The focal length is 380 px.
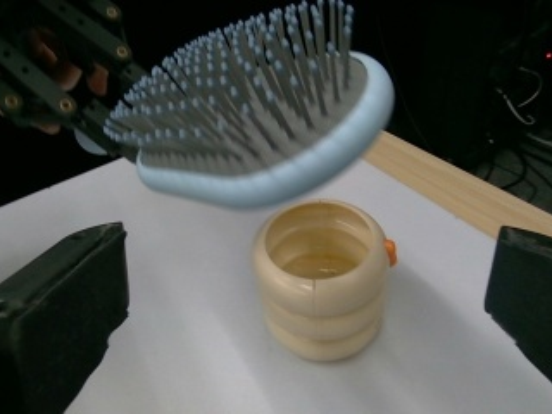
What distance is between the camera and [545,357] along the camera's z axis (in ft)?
0.25

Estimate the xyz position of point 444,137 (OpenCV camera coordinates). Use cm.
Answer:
(64.8, -26.9, 145.4)

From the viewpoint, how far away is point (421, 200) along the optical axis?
0.43 meters

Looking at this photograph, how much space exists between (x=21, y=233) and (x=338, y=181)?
0.41 metres

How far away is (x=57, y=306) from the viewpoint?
2.46 inches

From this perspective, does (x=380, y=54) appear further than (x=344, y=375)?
Yes

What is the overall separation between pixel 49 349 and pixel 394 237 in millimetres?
371

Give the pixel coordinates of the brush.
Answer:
(249, 112)

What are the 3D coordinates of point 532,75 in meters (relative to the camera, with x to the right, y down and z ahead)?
(0.954, -0.492, 1.406)

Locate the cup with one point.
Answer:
(321, 276)

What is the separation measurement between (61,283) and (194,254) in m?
0.35

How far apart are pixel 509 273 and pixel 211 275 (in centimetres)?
33.1

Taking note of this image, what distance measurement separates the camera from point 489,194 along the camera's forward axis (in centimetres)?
45.7

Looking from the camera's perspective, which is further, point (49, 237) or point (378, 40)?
point (378, 40)

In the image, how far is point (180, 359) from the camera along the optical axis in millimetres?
323

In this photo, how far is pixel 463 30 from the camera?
1.23m

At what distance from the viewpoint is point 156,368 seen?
1.047ft

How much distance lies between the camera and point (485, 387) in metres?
0.28
